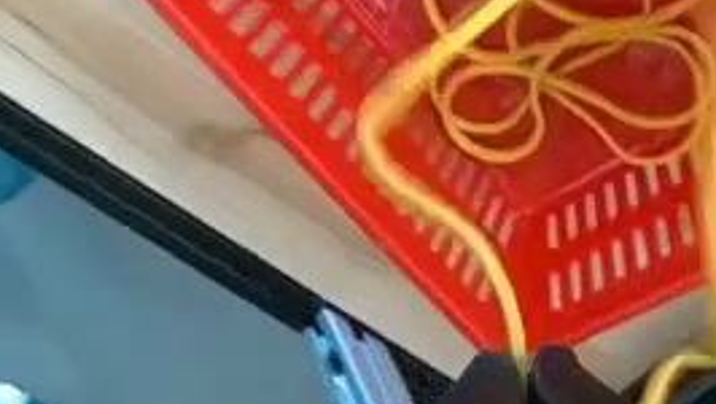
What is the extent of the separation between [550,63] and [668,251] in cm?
6.3

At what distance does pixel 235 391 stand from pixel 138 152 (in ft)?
4.471

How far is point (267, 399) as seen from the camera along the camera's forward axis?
5.242 feet

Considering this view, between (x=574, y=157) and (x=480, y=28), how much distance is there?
0.053m

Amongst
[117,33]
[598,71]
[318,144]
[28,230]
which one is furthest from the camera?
[28,230]

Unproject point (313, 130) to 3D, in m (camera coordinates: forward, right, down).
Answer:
(0.225, -0.010, -0.018)

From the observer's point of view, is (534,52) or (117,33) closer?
(534,52)

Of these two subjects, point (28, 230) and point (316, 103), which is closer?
point (316, 103)

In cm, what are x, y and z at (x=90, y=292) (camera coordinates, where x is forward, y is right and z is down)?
(155.6, -45.7, 15.7)

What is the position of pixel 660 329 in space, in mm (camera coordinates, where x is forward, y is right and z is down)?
(285, 103, 43)

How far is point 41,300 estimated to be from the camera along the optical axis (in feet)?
5.234

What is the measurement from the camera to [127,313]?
5.128 feet

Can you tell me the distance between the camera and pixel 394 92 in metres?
0.250

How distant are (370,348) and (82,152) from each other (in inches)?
4.82

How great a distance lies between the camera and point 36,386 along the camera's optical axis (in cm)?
174.3

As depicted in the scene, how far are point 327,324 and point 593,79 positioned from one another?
13.6cm

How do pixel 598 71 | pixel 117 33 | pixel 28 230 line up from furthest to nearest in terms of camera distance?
pixel 28 230 > pixel 117 33 > pixel 598 71

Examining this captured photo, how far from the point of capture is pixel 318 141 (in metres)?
0.224

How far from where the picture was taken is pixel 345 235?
30.4 centimetres

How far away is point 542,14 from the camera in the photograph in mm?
239

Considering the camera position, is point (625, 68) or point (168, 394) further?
point (168, 394)

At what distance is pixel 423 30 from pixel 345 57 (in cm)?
2.5

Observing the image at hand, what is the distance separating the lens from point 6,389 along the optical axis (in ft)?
5.821
